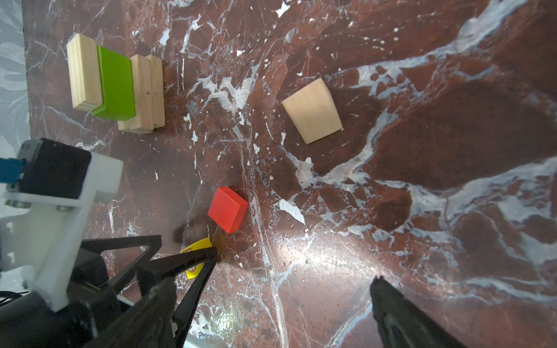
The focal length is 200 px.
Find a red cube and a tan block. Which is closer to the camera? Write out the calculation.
Red cube: at (229, 206), depth ~ 18.2 cm
Tan block: at (310, 106), depth ~ 13.8 cm
Comparison: 13.8 < 18.2
Closer to the camera: tan block
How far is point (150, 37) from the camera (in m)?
0.25
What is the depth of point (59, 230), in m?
0.12
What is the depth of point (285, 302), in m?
0.17
